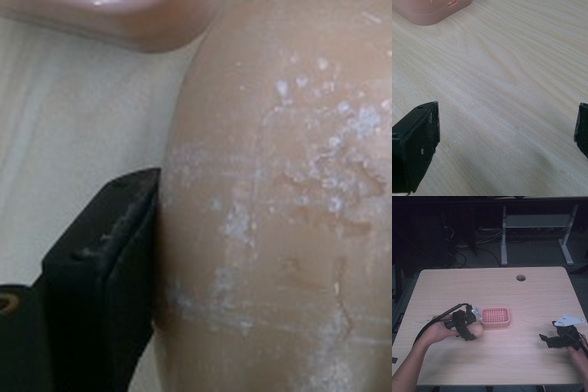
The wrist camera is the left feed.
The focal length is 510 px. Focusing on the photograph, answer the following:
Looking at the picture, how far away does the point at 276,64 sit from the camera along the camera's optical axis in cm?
7.4

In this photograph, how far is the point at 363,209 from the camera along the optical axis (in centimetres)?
7.0

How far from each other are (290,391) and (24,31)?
12.7cm

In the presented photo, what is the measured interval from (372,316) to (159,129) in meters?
0.092

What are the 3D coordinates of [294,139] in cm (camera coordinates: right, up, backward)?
(1.4, 0.8, -7.2)

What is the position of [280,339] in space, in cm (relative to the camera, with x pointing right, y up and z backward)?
(1.2, -2.0, -7.2)

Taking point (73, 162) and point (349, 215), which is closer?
point (349, 215)

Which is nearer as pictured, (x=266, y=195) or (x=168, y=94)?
(x=266, y=195)

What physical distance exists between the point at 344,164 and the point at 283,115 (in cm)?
1.1

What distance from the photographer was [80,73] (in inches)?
5.92

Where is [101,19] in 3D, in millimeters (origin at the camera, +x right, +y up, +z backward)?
(-22, 42, -122)

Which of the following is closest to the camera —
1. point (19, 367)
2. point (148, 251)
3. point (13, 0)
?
point (19, 367)

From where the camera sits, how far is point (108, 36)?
13.7 cm

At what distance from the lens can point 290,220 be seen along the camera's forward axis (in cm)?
7.2

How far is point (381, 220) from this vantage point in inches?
2.75

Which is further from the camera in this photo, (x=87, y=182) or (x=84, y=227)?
(x=87, y=182)

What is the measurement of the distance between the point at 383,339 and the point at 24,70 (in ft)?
0.413

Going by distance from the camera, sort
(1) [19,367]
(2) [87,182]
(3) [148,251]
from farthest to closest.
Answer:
(2) [87,182] → (3) [148,251] → (1) [19,367]

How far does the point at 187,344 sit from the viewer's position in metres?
0.079

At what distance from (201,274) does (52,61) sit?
10.0 cm

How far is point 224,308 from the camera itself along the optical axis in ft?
0.246

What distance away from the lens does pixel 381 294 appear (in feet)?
0.230
